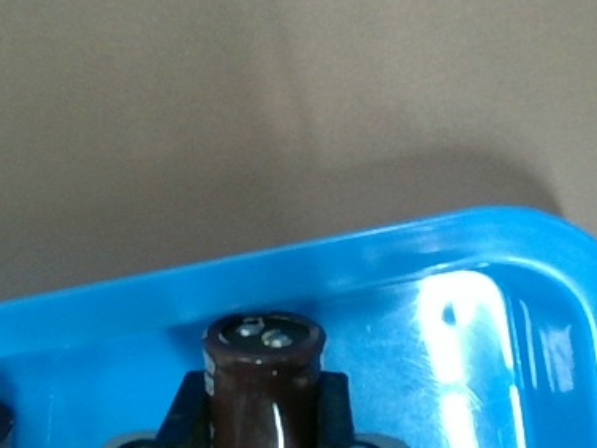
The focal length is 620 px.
From the viewpoint of this photo, the spot at 276,133 is 16.7 centimeters away.
Measured from the camera, the closer of the spot at 409,320 and the spot at 349,280 is the spot at 349,280.
The spot at 208,224 lies at roughly 17.3 centimeters from the camera.
Checking the spot at 510,250 against the spot at 170,2, the farther from the camera turns out to be the spot at 170,2.
The scene depth at the spot at 498,269 is 15.5 centimeters.
